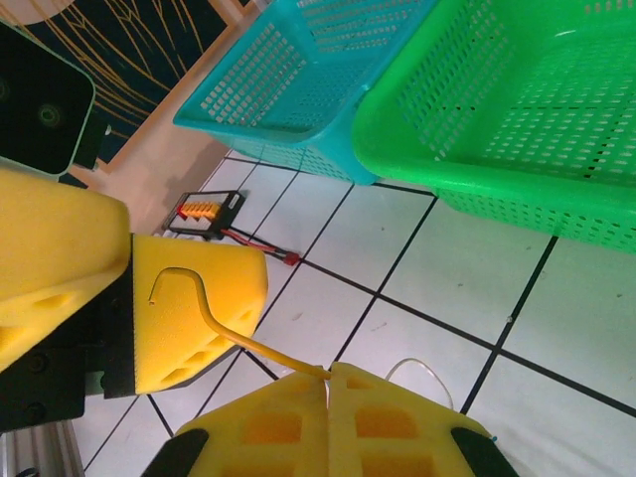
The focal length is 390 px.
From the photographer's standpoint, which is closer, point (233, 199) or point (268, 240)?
point (268, 240)

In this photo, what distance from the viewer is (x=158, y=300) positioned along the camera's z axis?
0.132 metres

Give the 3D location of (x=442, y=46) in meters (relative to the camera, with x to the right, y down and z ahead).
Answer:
(0.098, -0.153, 0.304)

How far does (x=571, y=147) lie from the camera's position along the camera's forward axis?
278 mm

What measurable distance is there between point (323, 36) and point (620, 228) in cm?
50.7

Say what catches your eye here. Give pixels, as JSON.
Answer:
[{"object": "thin yellow cable", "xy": [214, 323]}]

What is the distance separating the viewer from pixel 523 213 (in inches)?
9.16

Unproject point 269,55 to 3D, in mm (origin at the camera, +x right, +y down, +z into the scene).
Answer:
(-72, -282, 587)

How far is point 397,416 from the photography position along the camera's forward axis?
2.77 inches

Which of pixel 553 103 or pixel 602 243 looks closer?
pixel 602 243

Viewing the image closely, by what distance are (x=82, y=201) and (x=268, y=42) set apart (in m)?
0.589

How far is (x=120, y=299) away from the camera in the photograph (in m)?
0.139

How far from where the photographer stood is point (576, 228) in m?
0.213

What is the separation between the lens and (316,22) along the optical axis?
56.3 centimetres

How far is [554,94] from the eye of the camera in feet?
1.025

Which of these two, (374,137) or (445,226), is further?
(445,226)

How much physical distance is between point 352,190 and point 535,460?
27.1 cm

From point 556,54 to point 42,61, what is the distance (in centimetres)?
37.4
